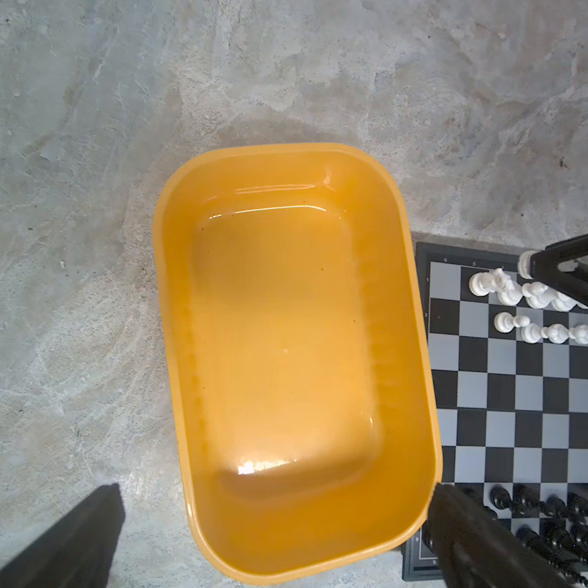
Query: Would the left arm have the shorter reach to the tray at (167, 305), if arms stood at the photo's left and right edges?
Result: yes
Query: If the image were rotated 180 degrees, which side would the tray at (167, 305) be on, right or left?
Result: right
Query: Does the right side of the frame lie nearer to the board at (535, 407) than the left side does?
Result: yes
